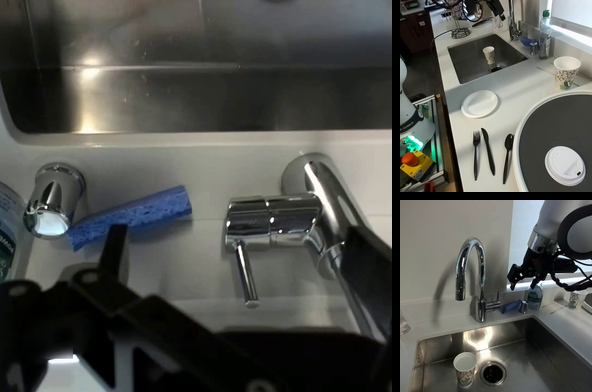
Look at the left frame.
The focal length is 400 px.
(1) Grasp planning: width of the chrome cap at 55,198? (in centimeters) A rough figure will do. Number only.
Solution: 4
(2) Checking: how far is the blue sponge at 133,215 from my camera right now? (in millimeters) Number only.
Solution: 342
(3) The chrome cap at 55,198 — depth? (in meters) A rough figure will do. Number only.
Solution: 0.35
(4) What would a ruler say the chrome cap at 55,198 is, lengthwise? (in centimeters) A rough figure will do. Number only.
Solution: 7
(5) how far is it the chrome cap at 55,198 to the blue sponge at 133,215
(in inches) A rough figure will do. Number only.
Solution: 3
